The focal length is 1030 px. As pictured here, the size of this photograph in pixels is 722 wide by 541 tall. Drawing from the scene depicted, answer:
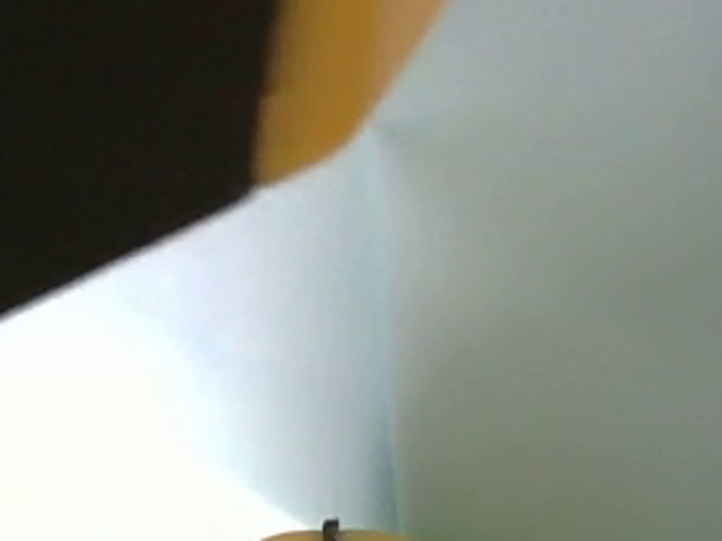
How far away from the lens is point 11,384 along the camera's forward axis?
4.40 inches

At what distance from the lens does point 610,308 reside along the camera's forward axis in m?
0.083

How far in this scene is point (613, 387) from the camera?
0.282ft

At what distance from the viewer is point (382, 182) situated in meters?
0.086

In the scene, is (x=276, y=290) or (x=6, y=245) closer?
(x=6, y=245)

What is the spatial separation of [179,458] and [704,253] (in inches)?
2.24

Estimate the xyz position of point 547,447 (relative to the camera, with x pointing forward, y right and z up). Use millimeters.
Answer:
(91, 16, -15)

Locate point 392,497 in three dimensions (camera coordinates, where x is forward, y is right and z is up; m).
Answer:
(0.099, 0.003, -0.021)

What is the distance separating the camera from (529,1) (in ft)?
0.246

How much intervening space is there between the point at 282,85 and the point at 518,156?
44 millimetres

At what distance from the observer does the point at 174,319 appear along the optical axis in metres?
0.100

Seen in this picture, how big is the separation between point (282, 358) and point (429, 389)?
14mm

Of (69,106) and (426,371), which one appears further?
(426,371)

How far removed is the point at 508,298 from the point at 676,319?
1.3cm

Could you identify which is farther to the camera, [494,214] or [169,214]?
[494,214]

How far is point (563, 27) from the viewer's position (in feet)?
0.246

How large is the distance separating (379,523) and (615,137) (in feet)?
0.148

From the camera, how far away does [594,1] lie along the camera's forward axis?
7.3 cm

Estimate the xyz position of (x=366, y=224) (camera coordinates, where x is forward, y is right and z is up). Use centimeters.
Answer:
(8.8, 0.0, 0.4)

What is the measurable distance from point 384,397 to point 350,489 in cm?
1.2

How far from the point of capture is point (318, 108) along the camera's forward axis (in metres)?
0.041
